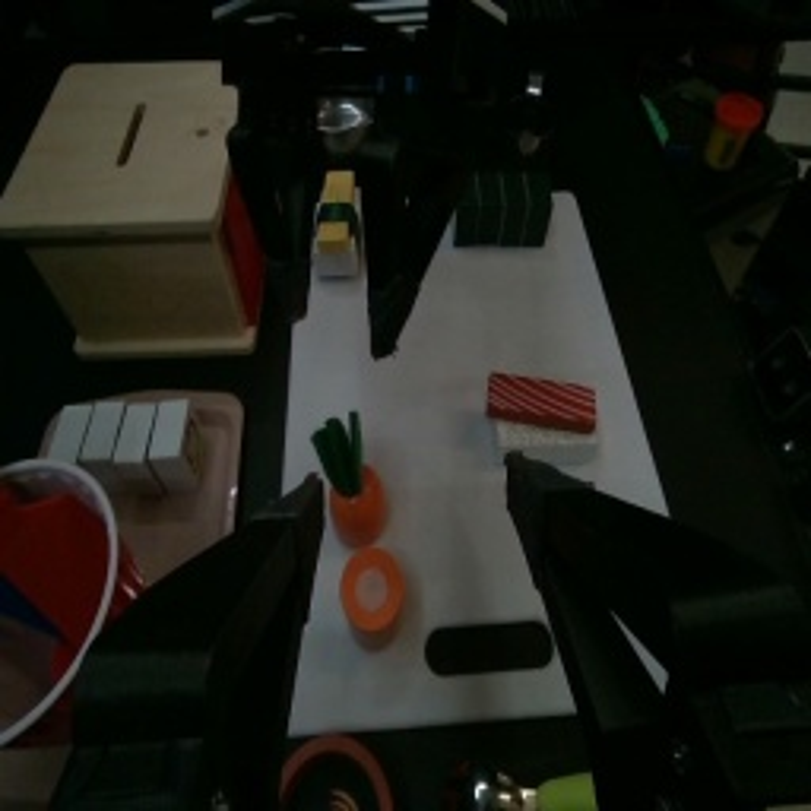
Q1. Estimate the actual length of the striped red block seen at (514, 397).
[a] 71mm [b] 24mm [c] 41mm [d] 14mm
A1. a

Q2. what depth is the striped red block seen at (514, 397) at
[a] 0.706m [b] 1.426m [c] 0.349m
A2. c

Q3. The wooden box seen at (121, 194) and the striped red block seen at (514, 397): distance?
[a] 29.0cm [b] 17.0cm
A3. a

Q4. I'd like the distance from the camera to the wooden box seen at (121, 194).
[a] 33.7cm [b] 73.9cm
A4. a

